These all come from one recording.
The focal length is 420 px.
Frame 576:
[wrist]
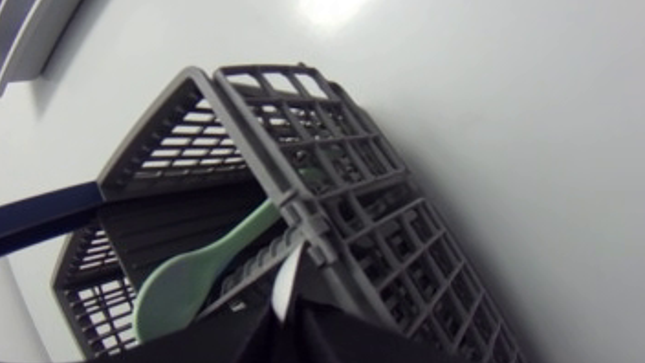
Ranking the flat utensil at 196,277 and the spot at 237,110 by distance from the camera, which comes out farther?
the flat utensil at 196,277

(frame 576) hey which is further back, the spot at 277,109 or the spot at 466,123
the spot at 466,123

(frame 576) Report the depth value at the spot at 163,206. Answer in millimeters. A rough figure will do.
roughly 159 mm

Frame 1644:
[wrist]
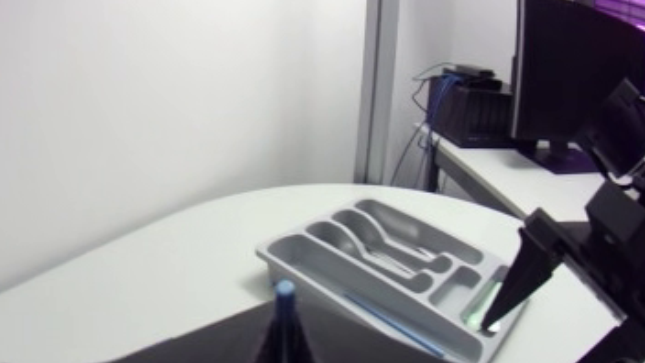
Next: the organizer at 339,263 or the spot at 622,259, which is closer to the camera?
the spot at 622,259

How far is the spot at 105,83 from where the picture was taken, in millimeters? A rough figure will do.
roughly 624 mm

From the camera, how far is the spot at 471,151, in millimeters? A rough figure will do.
roughly 1297 mm

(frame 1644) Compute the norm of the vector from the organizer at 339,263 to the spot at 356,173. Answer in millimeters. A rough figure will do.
roughly 450 mm

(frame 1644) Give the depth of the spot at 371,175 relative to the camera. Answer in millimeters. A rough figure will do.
roughly 1013 mm

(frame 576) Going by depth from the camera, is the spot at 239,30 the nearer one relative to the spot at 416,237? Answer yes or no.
no

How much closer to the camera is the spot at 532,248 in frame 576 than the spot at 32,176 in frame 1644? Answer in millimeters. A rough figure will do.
368 mm

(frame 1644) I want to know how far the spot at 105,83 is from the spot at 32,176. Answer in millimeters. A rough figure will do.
roughly 201 mm

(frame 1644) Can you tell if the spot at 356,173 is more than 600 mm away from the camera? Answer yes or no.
yes

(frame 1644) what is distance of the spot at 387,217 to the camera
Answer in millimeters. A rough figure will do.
roughly 768 mm

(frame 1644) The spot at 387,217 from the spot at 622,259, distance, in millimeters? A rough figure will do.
roughly 548 mm

